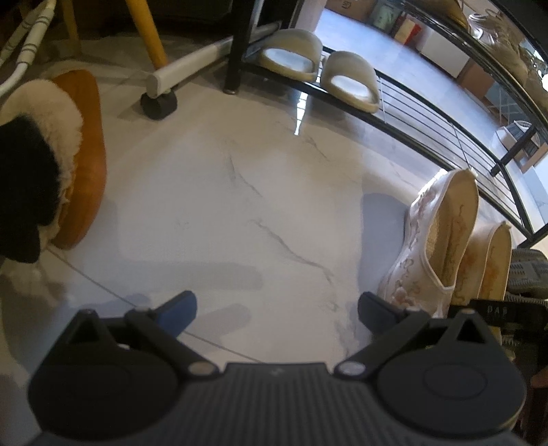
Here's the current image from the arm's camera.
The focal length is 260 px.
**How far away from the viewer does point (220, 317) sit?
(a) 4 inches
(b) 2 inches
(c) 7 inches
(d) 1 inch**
(c)

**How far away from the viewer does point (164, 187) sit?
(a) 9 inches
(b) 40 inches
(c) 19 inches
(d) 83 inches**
(a)

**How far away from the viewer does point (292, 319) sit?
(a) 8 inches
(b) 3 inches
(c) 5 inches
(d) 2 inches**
(a)

